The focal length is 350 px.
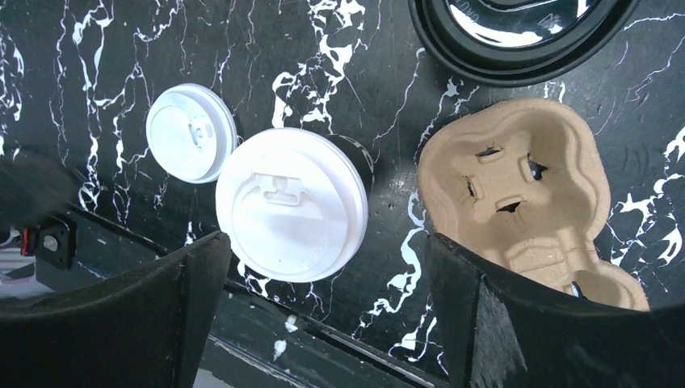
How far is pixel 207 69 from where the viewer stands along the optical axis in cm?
30.7

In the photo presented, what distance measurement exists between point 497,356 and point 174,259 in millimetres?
95

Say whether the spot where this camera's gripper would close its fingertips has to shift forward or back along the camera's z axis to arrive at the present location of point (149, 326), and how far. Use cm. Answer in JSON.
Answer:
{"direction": "back", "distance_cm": 6.1}

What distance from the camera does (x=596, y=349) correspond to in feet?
0.172

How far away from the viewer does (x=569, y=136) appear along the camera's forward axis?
207 mm

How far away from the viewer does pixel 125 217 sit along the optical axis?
38.1 centimetres

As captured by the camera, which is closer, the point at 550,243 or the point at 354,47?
the point at 550,243

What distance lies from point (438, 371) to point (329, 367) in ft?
0.361

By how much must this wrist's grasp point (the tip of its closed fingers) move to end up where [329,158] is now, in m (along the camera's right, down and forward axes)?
(0.001, -0.038, 0.033)

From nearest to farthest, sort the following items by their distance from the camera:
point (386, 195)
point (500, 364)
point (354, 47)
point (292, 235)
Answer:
point (500, 364) → point (292, 235) → point (354, 47) → point (386, 195)

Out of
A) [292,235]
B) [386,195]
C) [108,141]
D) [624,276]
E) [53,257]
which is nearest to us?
[292,235]

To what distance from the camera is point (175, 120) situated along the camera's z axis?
0.310 metres

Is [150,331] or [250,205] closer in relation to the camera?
[150,331]

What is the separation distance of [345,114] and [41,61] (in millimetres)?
325

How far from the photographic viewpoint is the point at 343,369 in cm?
35.9

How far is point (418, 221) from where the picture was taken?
0.960ft

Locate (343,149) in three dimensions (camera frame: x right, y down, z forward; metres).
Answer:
(0.000, -0.040, 0.293)

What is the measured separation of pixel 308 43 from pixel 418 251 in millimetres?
193

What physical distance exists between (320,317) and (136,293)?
0.925ft

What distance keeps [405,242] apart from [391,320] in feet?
0.264

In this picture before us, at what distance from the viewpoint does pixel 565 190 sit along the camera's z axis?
0.231 m

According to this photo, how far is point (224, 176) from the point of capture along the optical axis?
0.661 ft

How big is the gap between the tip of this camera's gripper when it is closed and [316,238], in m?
0.041

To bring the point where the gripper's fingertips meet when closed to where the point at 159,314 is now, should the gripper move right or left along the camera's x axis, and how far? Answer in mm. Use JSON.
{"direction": "left", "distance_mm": 41}

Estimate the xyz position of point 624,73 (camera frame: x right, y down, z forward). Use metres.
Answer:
(0.185, -0.081, 0.228)

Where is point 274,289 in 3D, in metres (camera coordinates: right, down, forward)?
(-0.069, 0.093, 0.352)

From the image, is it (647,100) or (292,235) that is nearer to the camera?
(292,235)
